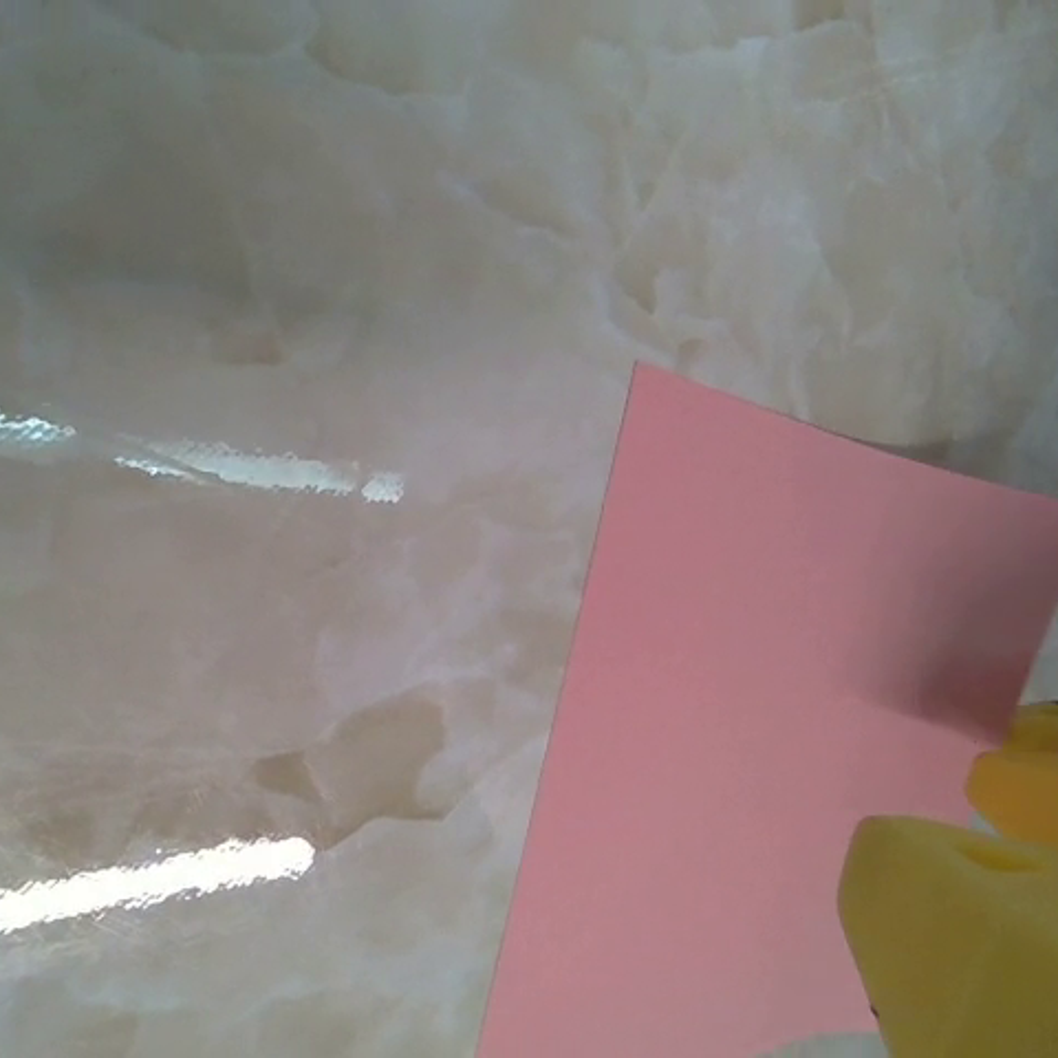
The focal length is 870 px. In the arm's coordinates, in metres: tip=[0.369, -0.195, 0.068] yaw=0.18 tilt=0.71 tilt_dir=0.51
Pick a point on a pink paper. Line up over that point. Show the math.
Pink paper: at (814, 618)
Going straight down, the gripper lands at: (197, 693)
Offset right in the picture ≈ 0.173 m
Offset up in the picture ≈ -0.021 m (measured parallel to the ground, though from here the point appears above the landing spot)
Picture right, in the arm's axes = (cos(yaw), sin(yaw)) = (cos(0.18), sin(0.18)) = (0.984, 0.179)
Picture up, in the arm's axes = (-sin(yaw), cos(yaw)) = (-0.179, 0.984)
Move = offset right · picture right + offset up · picture up = 0.173 · (0.984, 0.179) + (-0.021) · (-0.179, 0.984) = (0.174, 0.010) m
Goal = tip + move = (0.369, -0.195) + (0.174, 0.010) = (0.543, -0.185) m
Length of the move = √(0.174² + 0.010²) = 0.174 m
Lined up before moving (within 0.02 m)? 0.174 ≥ 0.02, so no
